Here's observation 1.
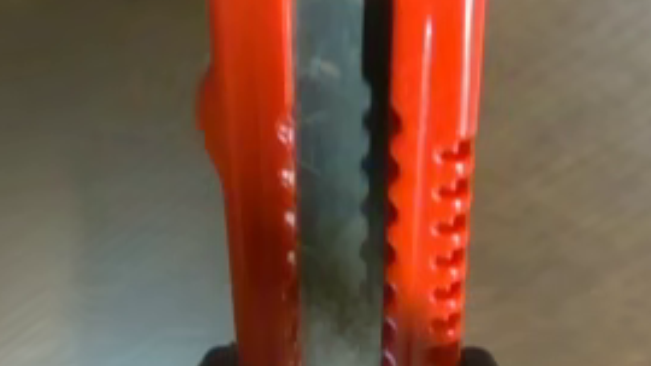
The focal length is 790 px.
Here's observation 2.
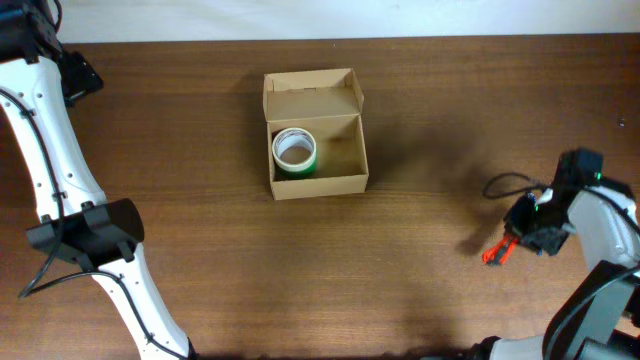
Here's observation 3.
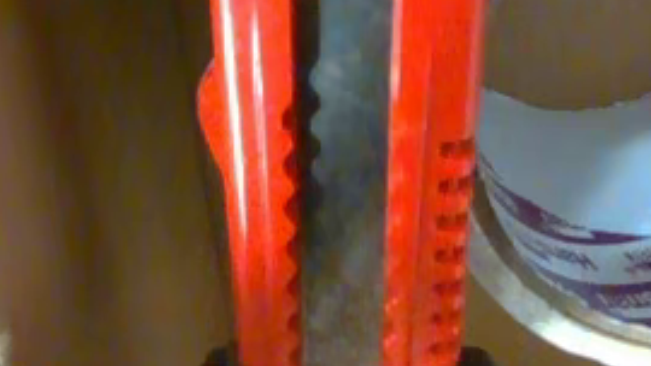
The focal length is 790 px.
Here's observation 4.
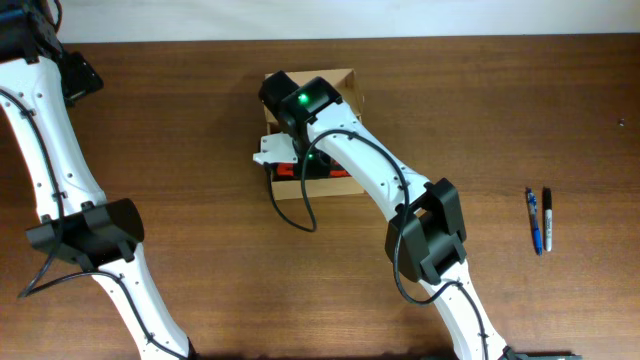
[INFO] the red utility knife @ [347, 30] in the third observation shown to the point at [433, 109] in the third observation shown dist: 1 centimetre.
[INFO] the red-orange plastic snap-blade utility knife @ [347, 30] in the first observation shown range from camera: 7 centimetres.
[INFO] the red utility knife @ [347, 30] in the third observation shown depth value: 7 centimetres.
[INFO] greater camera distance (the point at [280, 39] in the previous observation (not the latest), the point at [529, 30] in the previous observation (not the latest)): The point at [529, 30] in the previous observation (not the latest).
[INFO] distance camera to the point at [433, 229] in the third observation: 7 centimetres.
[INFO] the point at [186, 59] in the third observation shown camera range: 16 centimetres.
